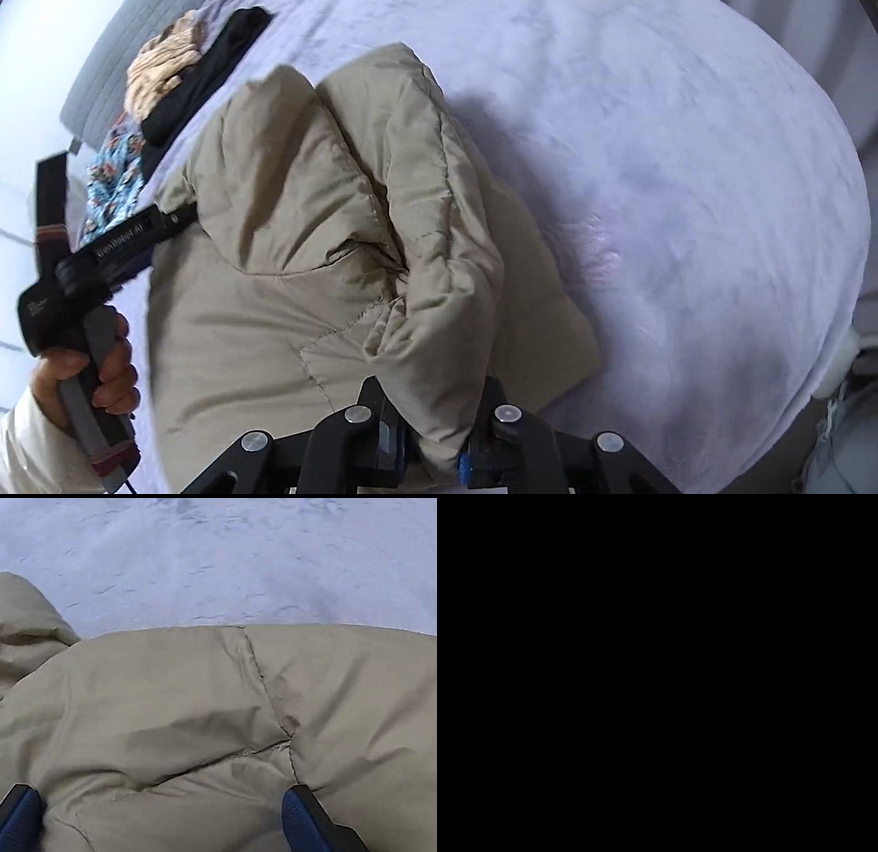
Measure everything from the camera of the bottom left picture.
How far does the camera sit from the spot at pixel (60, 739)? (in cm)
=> Along the camera's viewing axis, the spot at pixel (60, 739) is 11.4 cm out.
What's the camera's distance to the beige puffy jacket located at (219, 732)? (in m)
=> The camera is separated from the beige puffy jacket located at (219, 732) by 0.123 m.
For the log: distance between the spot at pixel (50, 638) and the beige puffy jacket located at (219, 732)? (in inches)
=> The distance from the spot at pixel (50, 638) to the beige puffy jacket located at (219, 732) is 3.1 in.
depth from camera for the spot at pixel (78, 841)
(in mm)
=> The distance between the lens and the spot at pixel (78, 841) is 100 mm.
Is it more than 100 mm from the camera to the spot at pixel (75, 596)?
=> Yes.
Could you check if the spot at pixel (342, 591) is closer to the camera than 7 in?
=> No.
